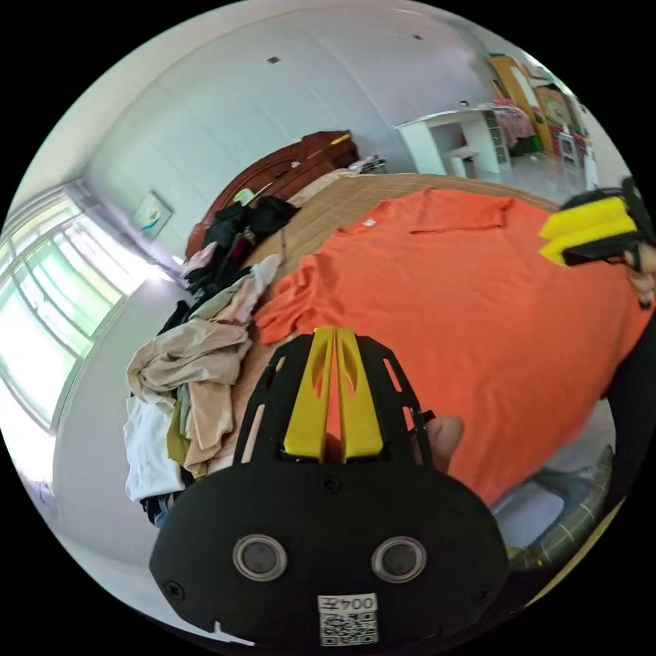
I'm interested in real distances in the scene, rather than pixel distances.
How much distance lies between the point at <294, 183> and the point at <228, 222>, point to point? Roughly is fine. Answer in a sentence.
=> The distance separating the point at <294, 183> and the point at <228, 222> is roughly 3 ft.
